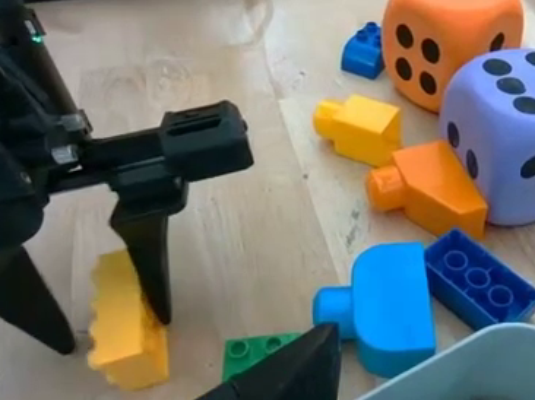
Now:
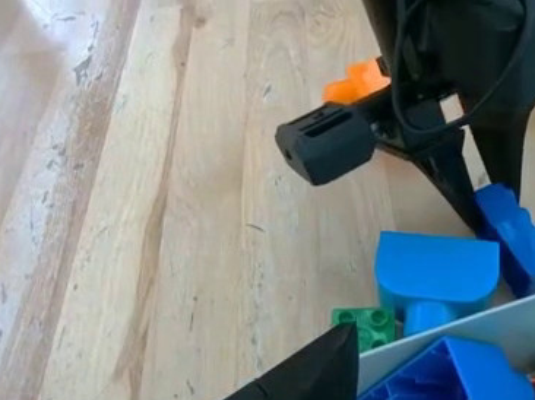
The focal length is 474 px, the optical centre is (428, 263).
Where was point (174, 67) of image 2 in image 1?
out of view
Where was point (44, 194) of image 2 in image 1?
out of view
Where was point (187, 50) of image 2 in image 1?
hidden
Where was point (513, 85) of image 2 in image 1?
moved
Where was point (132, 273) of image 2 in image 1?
out of view
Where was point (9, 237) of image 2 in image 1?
out of view
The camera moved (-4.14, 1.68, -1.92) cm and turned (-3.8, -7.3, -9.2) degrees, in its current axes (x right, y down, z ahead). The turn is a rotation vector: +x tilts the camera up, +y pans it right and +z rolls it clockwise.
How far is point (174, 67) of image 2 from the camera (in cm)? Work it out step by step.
Match in image 1: out of view, so can't triangulate
Depth by eye ~ 36.0 cm
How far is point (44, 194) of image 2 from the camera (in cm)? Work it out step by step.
Match in image 1: out of view, so can't triangulate
Depth by eye ~ 29.0 cm
